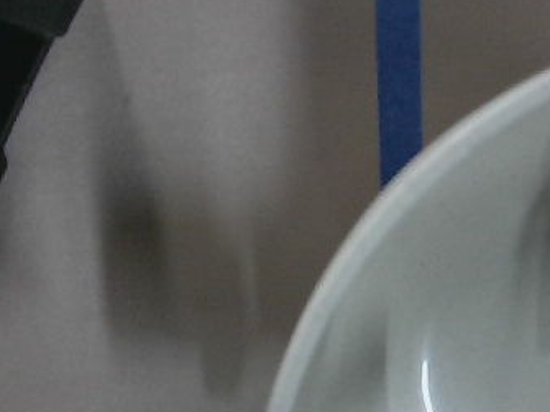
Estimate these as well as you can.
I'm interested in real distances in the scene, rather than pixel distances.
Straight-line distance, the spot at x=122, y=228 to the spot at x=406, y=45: 77 millimeters.
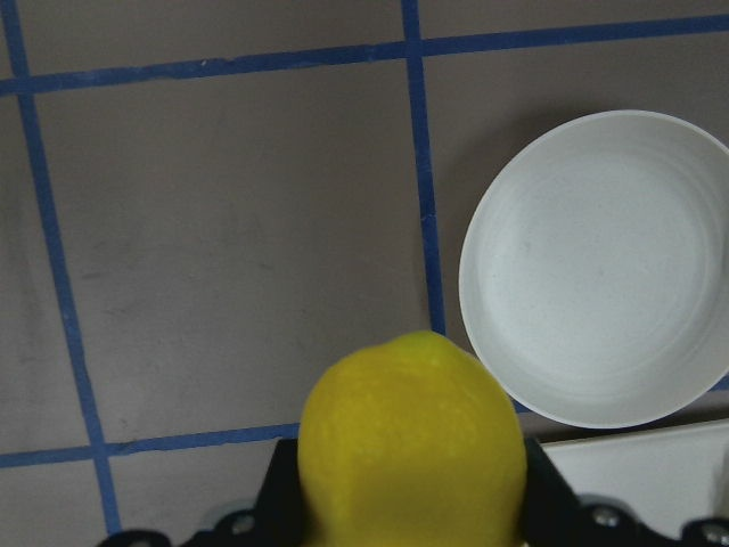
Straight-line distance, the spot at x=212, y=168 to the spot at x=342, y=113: 87 millimeters.
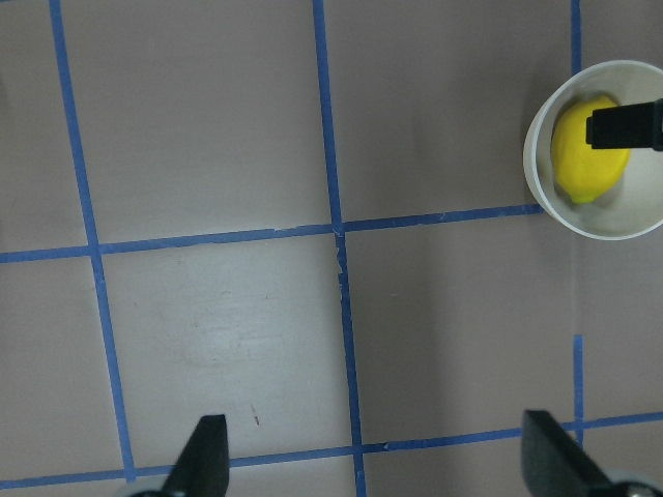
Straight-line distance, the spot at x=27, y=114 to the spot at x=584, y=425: 643 millimeters.
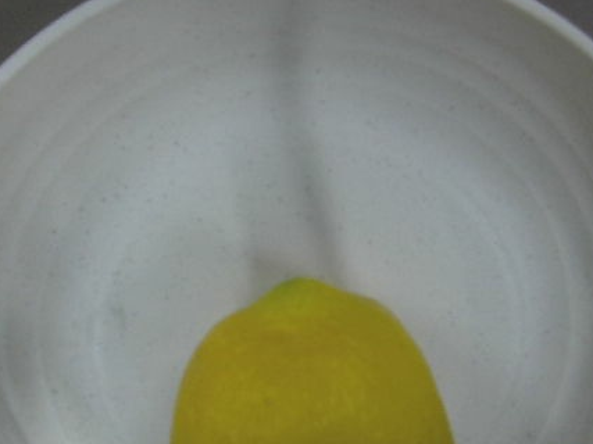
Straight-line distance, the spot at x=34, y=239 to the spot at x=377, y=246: 86 millimeters.
